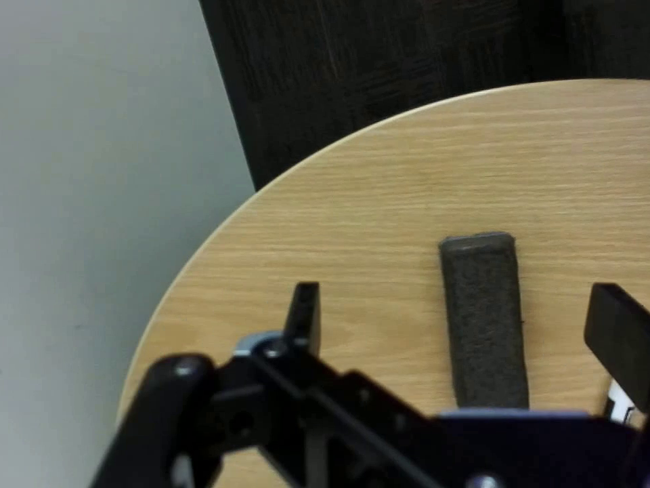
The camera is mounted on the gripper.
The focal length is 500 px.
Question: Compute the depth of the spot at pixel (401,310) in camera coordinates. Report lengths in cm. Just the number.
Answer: 36.9

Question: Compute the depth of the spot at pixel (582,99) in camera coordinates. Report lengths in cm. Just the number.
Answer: 30.9

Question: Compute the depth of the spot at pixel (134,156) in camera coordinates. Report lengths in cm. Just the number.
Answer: 66.6

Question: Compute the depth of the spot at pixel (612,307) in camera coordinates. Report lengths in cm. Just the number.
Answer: 13.8

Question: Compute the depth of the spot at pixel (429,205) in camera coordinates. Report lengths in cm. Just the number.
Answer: 34.7

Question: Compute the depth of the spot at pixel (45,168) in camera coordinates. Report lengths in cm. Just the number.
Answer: 51.7

